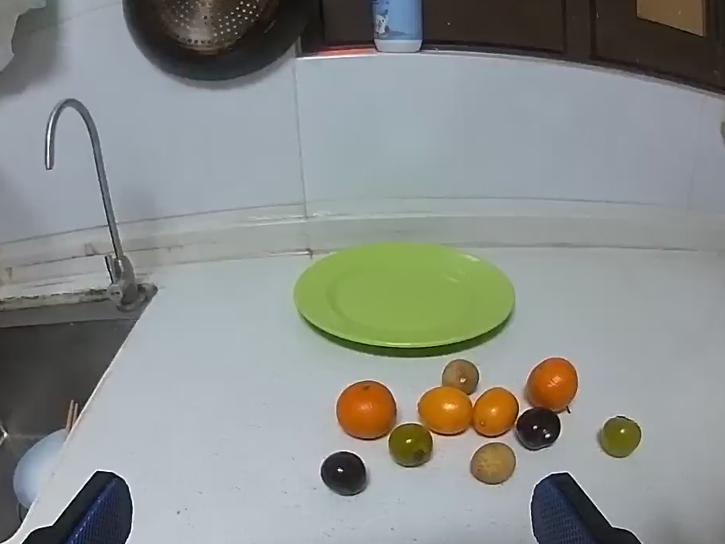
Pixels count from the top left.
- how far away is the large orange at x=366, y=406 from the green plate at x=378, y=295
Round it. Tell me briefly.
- It comes to 20 centimetres.
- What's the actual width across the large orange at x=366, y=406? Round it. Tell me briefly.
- roughly 4 centimetres
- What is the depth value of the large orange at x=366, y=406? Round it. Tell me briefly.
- I'd estimate 32 centimetres.
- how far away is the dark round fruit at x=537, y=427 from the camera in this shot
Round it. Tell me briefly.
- It's roughly 30 centimetres from the lens.
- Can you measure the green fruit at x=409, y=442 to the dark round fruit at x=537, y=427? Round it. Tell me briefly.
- ~9 centimetres
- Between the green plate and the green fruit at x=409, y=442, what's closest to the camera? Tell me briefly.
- The green fruit is nearer the lens.
